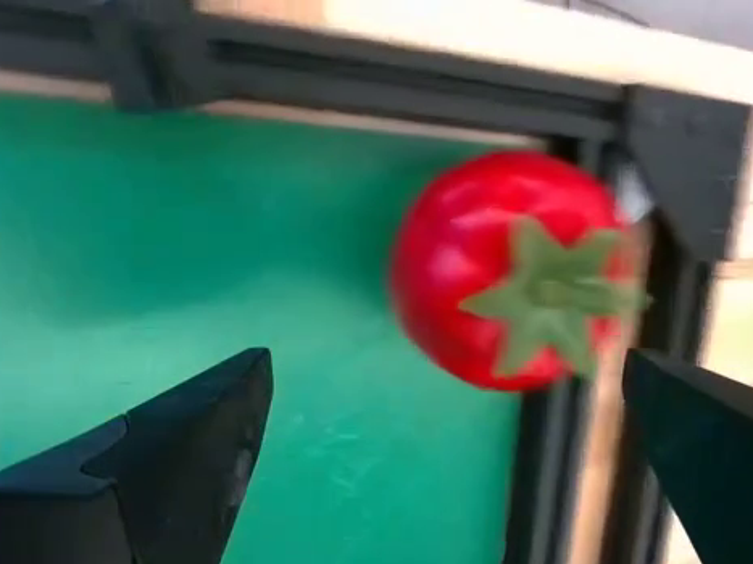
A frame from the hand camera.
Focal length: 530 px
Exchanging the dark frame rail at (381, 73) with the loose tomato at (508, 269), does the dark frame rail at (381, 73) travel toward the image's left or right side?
Right.
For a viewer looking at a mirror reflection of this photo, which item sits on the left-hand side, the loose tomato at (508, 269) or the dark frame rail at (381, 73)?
The loose tomato.
